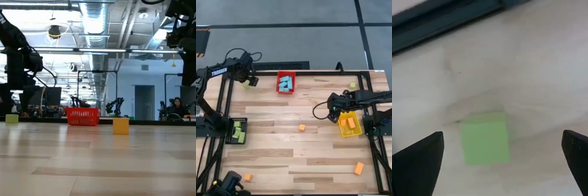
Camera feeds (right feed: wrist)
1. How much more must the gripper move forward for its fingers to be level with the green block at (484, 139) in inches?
0.4 inches forward.
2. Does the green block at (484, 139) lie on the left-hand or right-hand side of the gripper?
Left, that's it.
